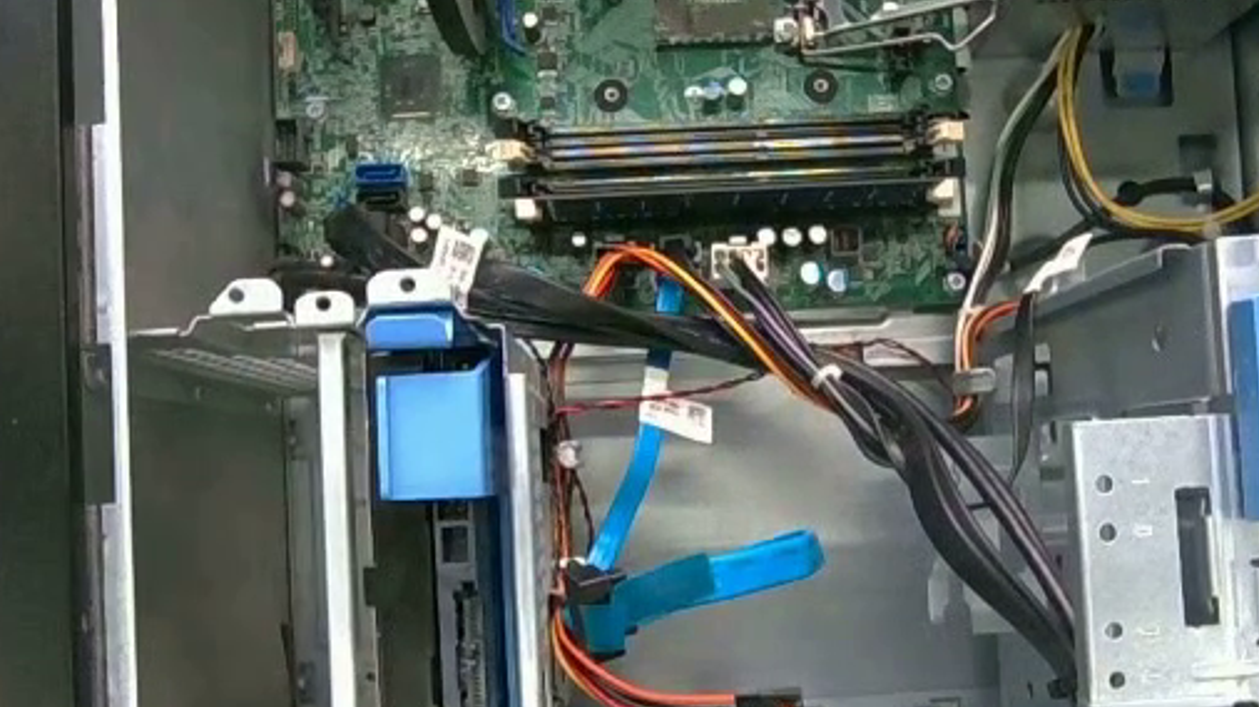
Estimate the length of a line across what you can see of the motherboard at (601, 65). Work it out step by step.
True span ≈ 24.2 cm
Edges: (277, 65), (959, 65)
Span in pixels = 959 - 277 = 682 px
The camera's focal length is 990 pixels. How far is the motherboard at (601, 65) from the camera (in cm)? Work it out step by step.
Distance from the camera = focal length * true span / span in pixels = 990 * 24.2 / 682 = 35.1 cm
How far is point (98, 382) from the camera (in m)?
0.194
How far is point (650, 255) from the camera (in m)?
0.312
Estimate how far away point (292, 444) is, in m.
0.358
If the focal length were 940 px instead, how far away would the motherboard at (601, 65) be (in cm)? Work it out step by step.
Distance from the camera = focal length * true span / span in pixels = 940 * 24.2 / 682 = 33.4 cm
